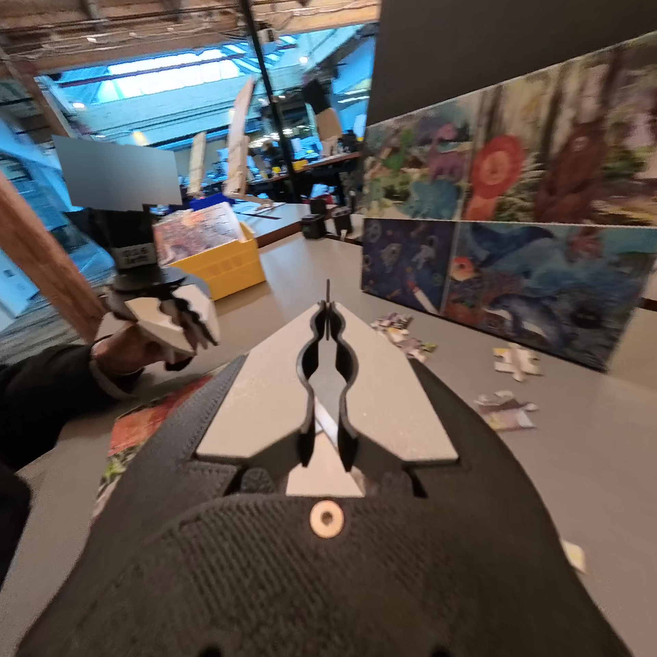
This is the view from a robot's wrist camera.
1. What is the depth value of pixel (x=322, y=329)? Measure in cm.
12.5 centimeters
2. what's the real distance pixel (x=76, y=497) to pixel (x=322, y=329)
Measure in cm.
31.2 centimeters
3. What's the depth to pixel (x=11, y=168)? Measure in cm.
453.0 centimeters
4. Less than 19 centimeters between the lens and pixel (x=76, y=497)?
no
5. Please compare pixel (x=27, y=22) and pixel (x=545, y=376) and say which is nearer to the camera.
pixel (x=545, y=376)
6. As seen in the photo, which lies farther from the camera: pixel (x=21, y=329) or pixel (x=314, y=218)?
pixel (x=21, y=329)
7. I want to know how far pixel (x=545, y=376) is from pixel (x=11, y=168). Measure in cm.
739.3 centimeters
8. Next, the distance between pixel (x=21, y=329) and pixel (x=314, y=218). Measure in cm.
477.4 centimeters
